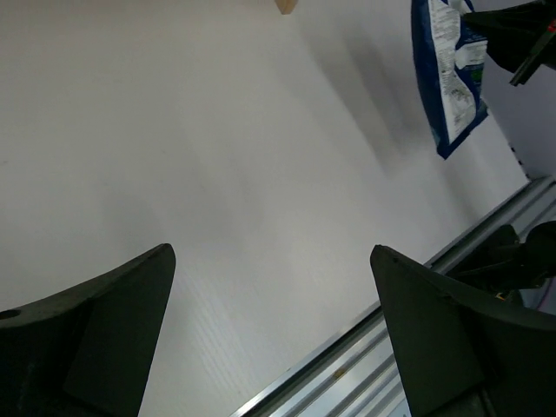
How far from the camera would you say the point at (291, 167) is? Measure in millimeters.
415
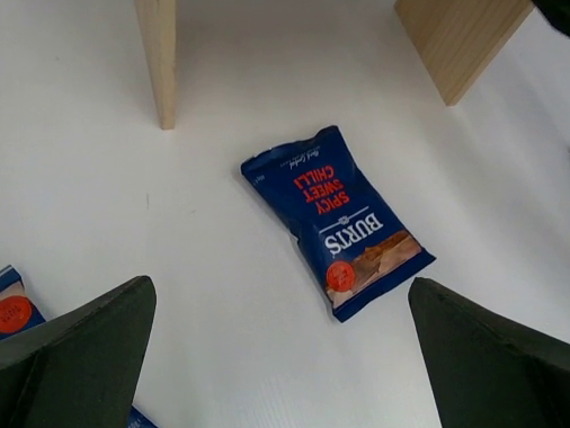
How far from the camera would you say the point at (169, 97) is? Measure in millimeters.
448
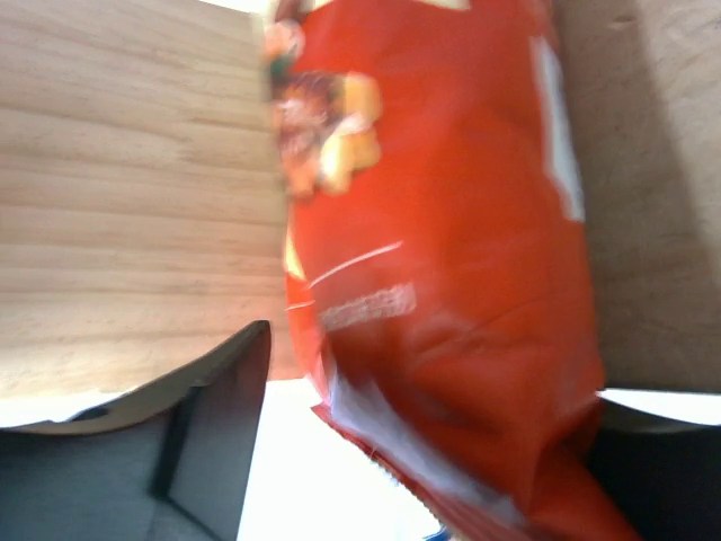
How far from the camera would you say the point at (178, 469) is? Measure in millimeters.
77
